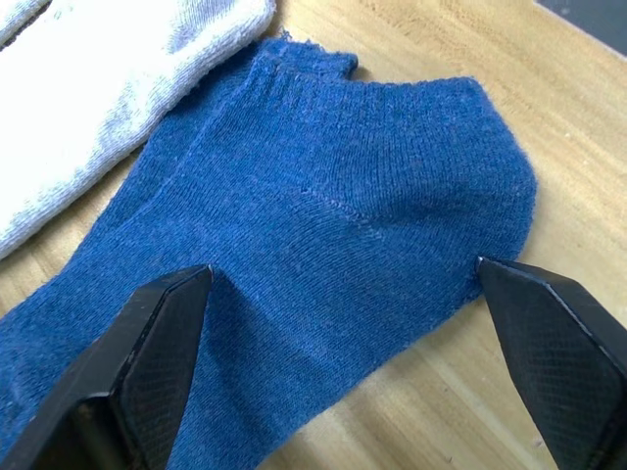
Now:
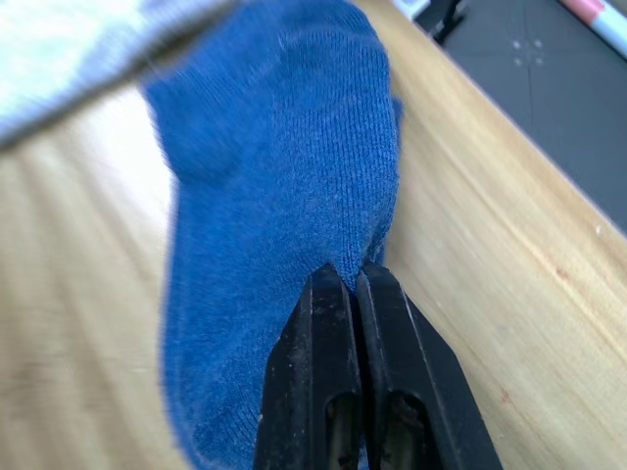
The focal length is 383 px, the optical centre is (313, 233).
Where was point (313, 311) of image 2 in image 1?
on the gripper
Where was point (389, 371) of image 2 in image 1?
on the gripper
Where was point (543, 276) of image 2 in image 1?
out of view
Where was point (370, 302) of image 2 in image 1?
on the gripper
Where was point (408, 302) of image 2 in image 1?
on the gripper
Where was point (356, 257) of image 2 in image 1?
moved
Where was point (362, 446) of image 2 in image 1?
on the gripper
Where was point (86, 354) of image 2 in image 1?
out of view
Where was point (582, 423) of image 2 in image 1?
out of view
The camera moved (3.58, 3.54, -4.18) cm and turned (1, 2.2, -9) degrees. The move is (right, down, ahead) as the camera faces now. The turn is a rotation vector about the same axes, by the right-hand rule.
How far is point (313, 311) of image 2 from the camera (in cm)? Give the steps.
In image 1: it moves with the camera, so can't triangulate
Estimated depth ≈ 7.3 cm
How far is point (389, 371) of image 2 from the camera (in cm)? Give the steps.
In image 1: it moves with the camera, so can't triangulate
Estimated depth ≈ 6.1 cm
